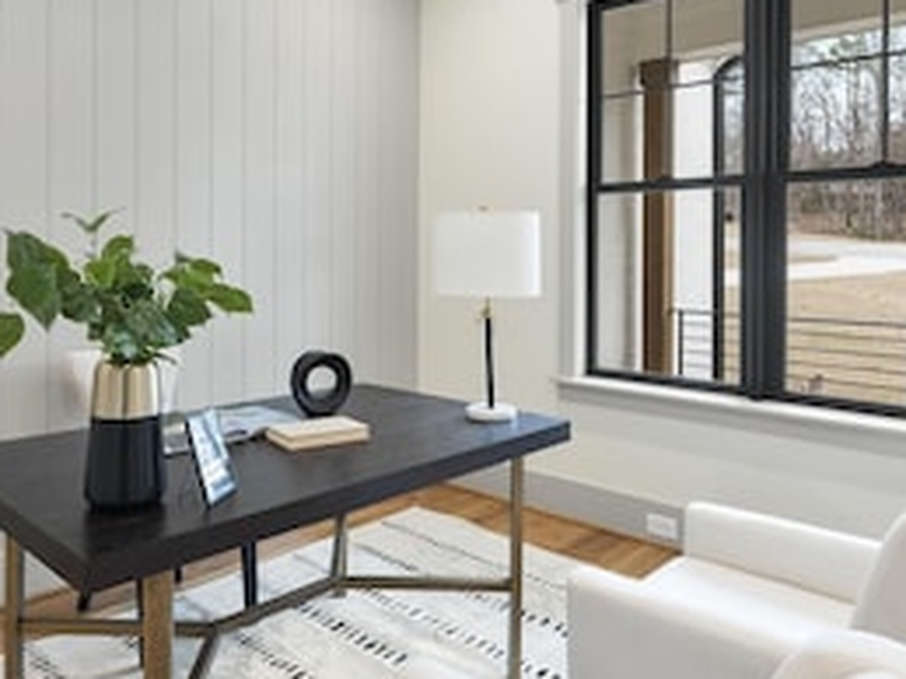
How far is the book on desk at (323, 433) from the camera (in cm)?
205.1
